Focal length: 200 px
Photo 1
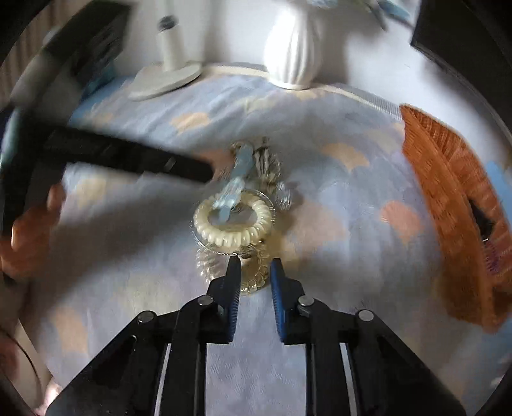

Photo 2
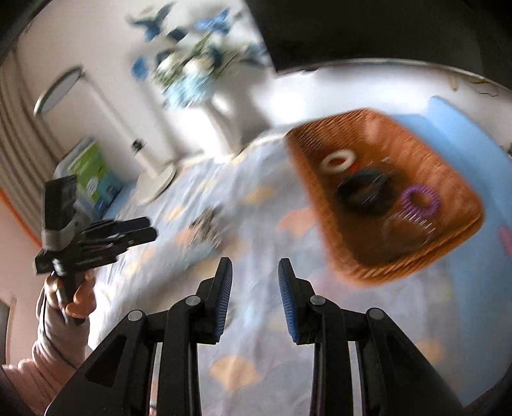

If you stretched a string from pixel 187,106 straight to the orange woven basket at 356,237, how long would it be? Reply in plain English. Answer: distance from pixel 187,106 to the orange woven basket at 356,237 is roughly 37.4 cm
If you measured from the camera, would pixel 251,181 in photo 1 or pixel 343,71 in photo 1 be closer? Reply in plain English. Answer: Between pixel 251,181 in photo 1 and pixel 343,71 in photo 1, the one that comes first in depth is pixel 251,181 in photo 1.
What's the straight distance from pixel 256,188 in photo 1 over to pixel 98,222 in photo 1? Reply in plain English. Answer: The distance separating pixel 256,188 in photo 1 and pixel 98,222 in photo 1 is roughly 15.5 cm.
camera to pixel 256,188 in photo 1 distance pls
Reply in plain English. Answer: The camera is separated from pixel 256,188 in photo 1 by 16.8 cm.
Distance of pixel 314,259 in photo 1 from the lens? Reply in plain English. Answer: Looking through the camera, pixel 314,259 in photo 1 is about 13.8 cm away.
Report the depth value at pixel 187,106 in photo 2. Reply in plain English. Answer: Pixel 187,106 in photo 2 has a depth from the camera of 33.5 cm.
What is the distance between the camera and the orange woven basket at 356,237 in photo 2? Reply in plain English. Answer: The distance from the camera to the orange woven basket at 356,237 in photo 2 is 20.4 cm.
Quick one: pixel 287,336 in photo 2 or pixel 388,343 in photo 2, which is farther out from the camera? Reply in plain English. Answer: Between pixel 388,343 in photo 2 and pixel 287,336 in photo 2, the greater distance from the camera belongs to pixel 287,336 in photo 2.
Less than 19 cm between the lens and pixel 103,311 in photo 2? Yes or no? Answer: No
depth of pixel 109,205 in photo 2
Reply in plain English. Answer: Looking through the camera, pixel 109,205 in photo 2 is about 65.9 cm away.
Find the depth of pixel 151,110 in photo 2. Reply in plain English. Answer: Relative to the camera, pixel 151,110 in photo 2 sits at a depth of 46.6 cm.
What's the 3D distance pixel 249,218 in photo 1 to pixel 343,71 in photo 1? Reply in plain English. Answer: distance from pixel 249,218 in photo 1 to pixel 343,71 in photo 1 is roughly 37.0 cm
